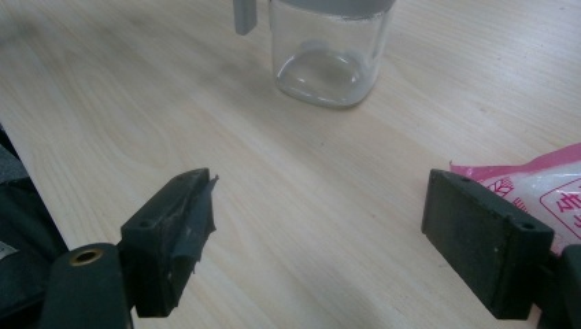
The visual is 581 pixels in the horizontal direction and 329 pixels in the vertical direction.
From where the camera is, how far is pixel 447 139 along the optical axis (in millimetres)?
199

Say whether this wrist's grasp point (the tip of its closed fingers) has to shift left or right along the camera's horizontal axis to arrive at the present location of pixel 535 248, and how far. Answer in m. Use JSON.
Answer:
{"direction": "right", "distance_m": 0.045}

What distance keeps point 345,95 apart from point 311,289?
5.67 inches

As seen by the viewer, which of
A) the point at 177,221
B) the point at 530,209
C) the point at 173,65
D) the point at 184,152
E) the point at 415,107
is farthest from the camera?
the point at 173,65

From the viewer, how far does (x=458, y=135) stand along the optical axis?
201 mm

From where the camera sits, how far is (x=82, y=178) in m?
0.182

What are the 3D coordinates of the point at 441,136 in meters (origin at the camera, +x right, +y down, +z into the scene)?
(0.102, -0.019, 0.200)

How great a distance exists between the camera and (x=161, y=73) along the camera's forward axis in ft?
0.809

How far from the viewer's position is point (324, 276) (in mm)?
145

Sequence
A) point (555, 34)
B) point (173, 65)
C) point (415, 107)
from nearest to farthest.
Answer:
point (415, 107), point (173, 65), point (555, 34)

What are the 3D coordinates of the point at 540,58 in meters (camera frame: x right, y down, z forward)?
(0.216, -0.091, 0.255)

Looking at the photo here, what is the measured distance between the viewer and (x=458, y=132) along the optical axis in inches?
7.96

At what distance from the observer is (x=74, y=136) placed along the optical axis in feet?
0.671

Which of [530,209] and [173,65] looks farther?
[173,65]

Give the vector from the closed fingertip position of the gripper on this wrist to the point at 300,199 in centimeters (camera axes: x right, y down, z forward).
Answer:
(-0.3, 1.4, 5.9)

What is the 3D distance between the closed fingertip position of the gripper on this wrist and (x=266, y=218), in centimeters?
6.1

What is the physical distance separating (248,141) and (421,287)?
5.11 inches

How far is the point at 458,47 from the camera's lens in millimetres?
266

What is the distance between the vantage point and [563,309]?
0.195 ft

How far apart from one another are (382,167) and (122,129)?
0.178 m

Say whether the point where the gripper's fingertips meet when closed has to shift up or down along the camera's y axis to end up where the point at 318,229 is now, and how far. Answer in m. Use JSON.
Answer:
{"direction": "down", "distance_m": 0.028}

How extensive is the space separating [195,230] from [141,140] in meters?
0.143

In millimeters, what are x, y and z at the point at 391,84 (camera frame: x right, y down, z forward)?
(79, -63, 234)

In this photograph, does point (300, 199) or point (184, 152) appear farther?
point (184, 152)

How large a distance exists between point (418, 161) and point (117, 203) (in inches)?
7.22

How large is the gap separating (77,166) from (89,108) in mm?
56

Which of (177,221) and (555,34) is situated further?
(555,34)
